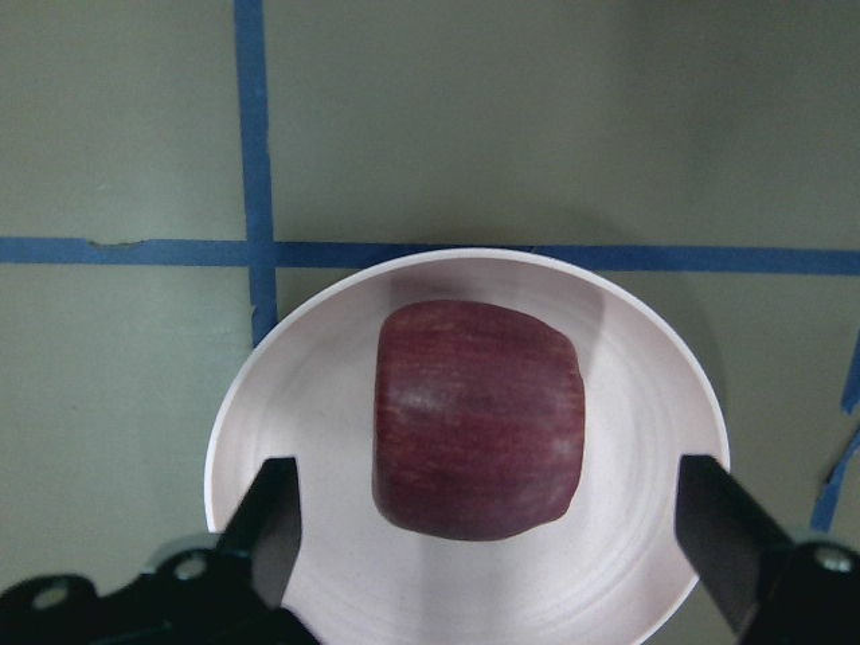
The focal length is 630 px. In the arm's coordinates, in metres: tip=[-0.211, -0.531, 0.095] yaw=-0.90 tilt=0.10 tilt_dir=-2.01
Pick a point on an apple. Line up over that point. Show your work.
Apple: pixel (479, 406)
Spot straight below the gripper: (482, 449)
Gap right in the picture ≈ -0.001 m
Gap up in the picture ≈ 0.010 m
Picture right, in the arm's axes = (cos(yaw), sin(yaw)) = (cos(-0.90), sin(-0.90)) = (0.622, -0.783)
Picture up, in the arm's axes = (-sin(yaw), cos(yaw)) = (0.783, 0.622)
Move = gap right · picture right + gap up · picture up = -0.001 · (0.622, -0.783) + 0.010 · (0.783, 0.622) = (0.007, 0.007) m
Goal = tip + move = (-0.211, -0.531) + (0.007, 0.007) = (-0.204, -0.524) m
Length of the move = √(0.007² + 0.007²) = 0.010 m
Already lined up (within 0.02 m)? 0.010 < 0.02, so yes
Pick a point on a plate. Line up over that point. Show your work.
Plate: pixel (598, 577)
Spot straight below the gripper: (482, 449)
Gap right in the picture ≈ 0.057 m
Gap up in the picture ≈ -0.104 m
Picture right, in the arm's axes = (cos(yaw), sin(yaw)) = (cos(-0.90), sin(-0.90)) = (0.622, -0.783)
Picture up, in the arm's axes = (-sin(yaw), cos(yaw)) = (0.783, 0.622)
Move = gap right · picture right + gap up · picture up = 0.057 · (0.622, -0.783) + (-0.104) · (0.783, 0.622) = (-0.046, -0.109) m
Goal = tip + move = (-0.211, -0.531) + (-0.046, -0.109) = (-0.257, -0.640) m
Length of the move = √((-0.046)² + (-0.109)²) = 0.118 m
Already lined up (within 0.02 m)? 0.118 ≥ 0.02, so no
